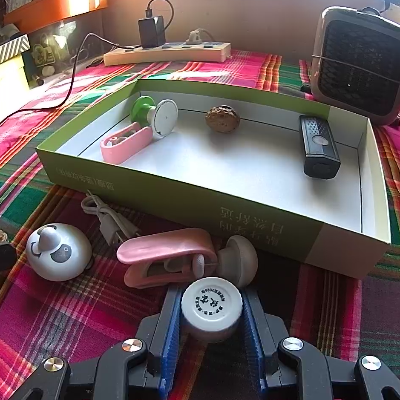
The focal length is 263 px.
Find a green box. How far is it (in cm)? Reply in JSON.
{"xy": [194, 203], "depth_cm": 13.8}
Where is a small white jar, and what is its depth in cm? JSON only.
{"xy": [211, 313], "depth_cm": 10.5}
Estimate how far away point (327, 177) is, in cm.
17.6
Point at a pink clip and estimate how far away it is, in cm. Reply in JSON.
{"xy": [125, 144], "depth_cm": 19.4}
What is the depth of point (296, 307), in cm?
12.5
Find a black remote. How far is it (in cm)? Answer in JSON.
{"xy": [319, 151], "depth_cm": 17.0}
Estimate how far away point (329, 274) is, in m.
0.136
